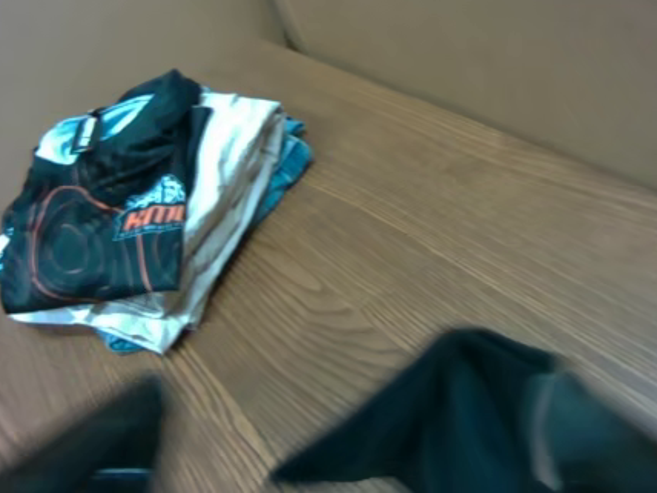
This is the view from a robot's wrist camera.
(1) Along the image's horizontal axis, which side of the black cloth at <97, 215> do the jaws fall on?
Solution: right
(2) If the gripper wants to steer clear of the white garment at <148, 318>, which way should it move laterally?
Solution: right
(3) If someone slid the black cloth at <97, 215> over to the white garment at <148, 318>, would it travel up or down in the frame?
Solution: down
